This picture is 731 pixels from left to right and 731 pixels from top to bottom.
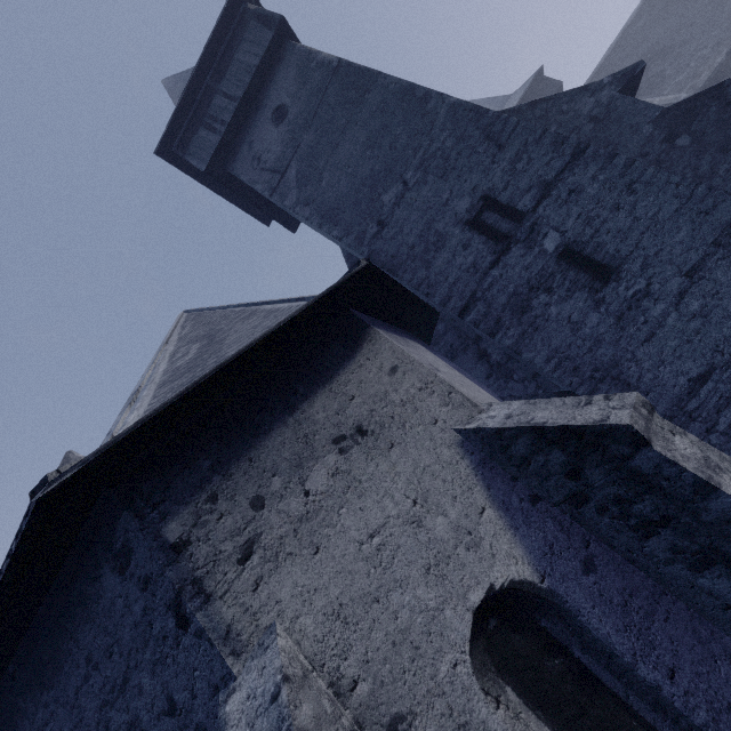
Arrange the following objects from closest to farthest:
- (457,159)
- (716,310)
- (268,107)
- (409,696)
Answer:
(409,696) → (716,310) → (457,159) → (268,107)

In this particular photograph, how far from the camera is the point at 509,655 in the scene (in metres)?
3.07

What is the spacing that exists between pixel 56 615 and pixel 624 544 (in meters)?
5.77

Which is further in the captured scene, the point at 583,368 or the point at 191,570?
the point at 583,368

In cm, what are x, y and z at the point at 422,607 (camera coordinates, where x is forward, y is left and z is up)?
(312, -48, -207)

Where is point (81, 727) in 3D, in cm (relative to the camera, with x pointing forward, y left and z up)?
(362, 282, -359)

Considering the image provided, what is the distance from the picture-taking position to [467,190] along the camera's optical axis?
21.7 ft

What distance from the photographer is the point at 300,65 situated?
27.5 ft

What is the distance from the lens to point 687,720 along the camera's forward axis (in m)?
2.80

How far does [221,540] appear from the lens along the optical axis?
338cm

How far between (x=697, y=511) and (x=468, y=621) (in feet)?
6.68

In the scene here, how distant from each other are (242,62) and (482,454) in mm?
10324

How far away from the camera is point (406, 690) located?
283 centimetres

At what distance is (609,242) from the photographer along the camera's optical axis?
5656 mm

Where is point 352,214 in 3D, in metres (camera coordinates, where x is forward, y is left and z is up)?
(7.61, 0.27, 3.15)

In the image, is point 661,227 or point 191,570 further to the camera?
point 661,227

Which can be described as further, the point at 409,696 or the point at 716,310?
the point at 716,310

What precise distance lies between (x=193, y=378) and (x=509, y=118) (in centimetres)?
672

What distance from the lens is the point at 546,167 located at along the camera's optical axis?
6086 mm

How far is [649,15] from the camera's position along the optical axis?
2033 cm

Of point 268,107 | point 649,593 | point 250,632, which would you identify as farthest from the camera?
point 268,107

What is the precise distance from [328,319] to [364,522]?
2.54 metres

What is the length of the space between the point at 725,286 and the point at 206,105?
11278 mm
